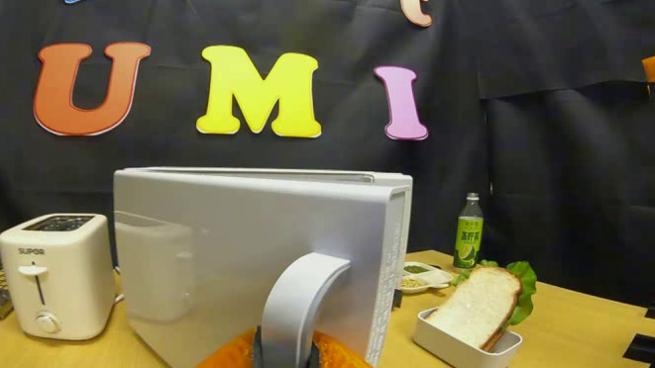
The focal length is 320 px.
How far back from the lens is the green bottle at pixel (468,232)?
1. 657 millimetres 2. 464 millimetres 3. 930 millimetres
1

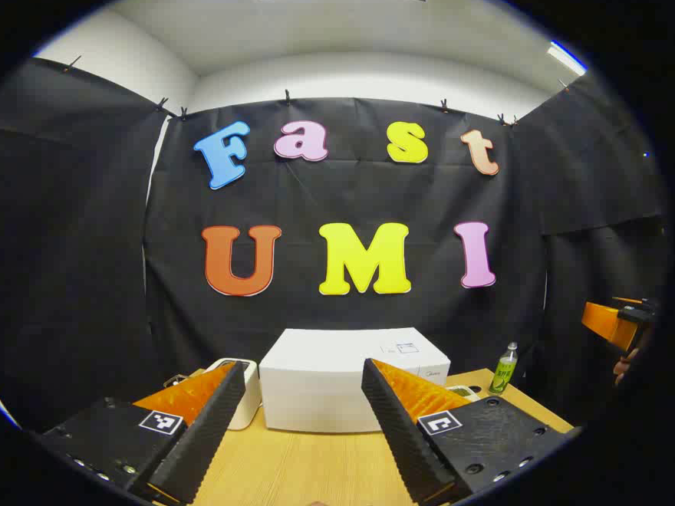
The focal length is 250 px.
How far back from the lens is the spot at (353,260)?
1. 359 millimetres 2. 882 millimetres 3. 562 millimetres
2

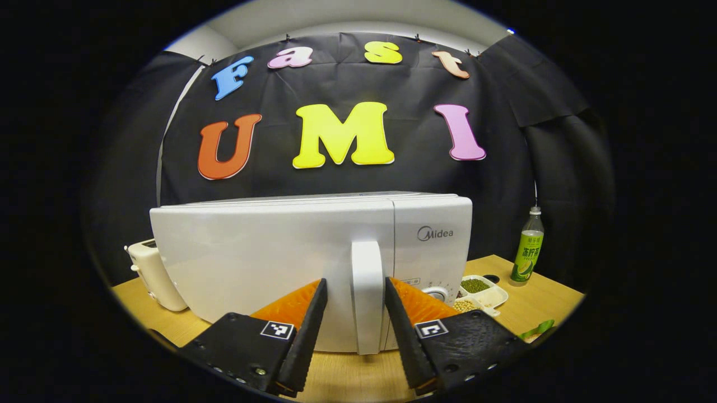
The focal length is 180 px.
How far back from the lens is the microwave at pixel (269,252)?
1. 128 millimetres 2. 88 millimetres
1

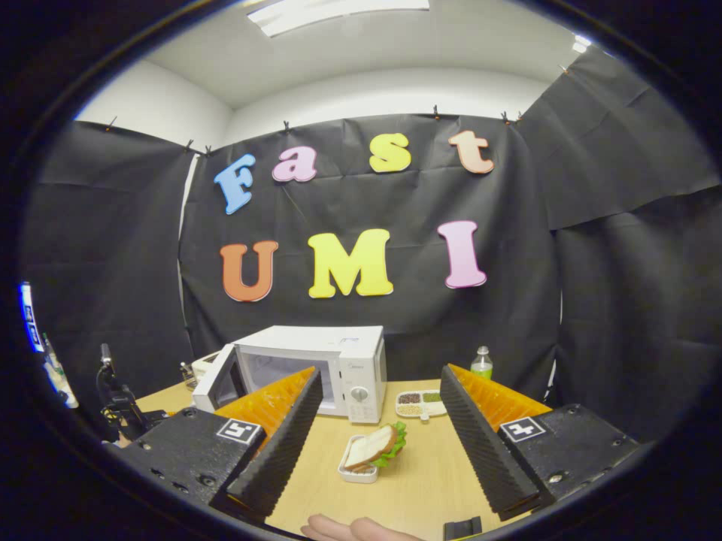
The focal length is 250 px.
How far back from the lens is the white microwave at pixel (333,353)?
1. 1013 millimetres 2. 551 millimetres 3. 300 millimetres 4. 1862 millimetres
2

